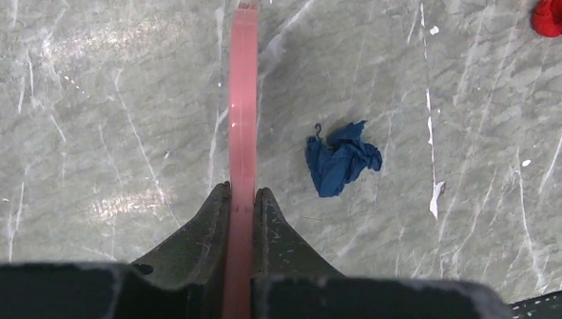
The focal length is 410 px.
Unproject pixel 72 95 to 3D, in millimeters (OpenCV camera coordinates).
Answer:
(-141, -43, 269)

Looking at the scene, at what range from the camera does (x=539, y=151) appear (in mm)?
352

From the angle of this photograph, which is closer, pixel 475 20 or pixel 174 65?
pixel 174 65

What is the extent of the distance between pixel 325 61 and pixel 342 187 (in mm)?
95

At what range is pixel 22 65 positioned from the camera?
0.26m

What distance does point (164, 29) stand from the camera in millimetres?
270

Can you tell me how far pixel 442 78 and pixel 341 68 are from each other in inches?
3.22

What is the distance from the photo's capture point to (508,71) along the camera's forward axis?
0.33 meters

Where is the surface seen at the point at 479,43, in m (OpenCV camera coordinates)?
(0.152, -0.089, 0.317)

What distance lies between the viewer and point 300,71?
29.6 centimetres

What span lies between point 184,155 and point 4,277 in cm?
26.5

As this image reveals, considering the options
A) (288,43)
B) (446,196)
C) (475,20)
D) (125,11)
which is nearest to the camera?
(125,11)

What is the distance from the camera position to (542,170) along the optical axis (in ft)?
1.17

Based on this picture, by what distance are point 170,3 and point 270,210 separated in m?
0.20

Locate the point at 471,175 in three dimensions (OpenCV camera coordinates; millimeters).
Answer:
(157, 13, 345)

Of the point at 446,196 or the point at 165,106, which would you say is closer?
the point at 165,106

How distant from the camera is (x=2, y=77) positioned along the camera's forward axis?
10.13 inches

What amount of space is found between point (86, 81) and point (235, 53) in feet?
0.54

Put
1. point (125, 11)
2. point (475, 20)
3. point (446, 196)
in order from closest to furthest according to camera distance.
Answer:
point (125, 11), point (475, 20), point (446, 196)

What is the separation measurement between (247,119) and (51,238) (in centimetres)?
22.6

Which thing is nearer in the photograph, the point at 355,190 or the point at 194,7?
the point at 194,7

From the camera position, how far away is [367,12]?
29.4cm

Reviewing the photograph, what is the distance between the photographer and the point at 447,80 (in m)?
0.32
